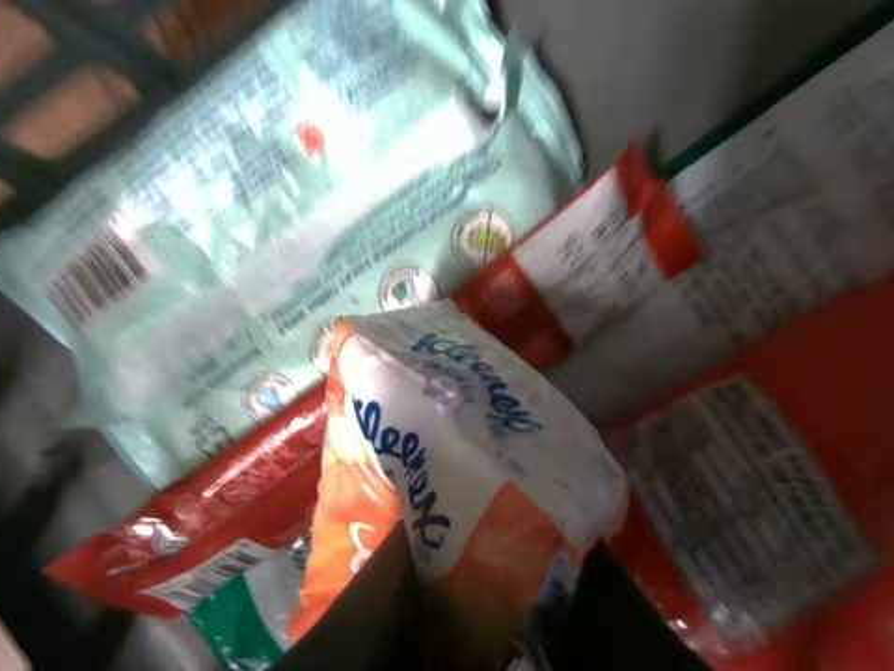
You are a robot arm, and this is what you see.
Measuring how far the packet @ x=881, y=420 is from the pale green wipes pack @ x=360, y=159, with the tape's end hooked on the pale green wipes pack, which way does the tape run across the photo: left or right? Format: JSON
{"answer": "right"}

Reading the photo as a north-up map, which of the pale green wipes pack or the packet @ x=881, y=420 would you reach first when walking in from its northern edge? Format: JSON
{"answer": "the pale green wipes pack"}

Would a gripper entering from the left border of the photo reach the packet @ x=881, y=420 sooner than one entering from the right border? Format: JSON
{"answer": "no"}

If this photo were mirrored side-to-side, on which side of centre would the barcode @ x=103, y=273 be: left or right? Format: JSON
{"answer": "right"}

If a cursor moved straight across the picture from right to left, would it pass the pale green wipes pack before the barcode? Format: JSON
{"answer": "yes"}

